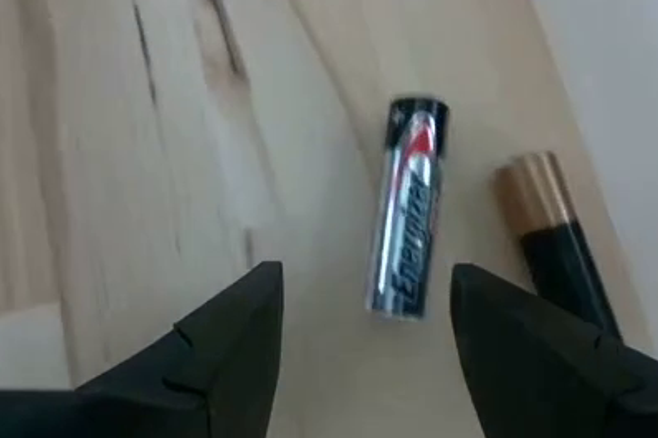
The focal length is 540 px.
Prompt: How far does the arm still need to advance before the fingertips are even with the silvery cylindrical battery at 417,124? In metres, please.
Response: 0.021 metres

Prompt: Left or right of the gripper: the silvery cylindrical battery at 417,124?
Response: Right

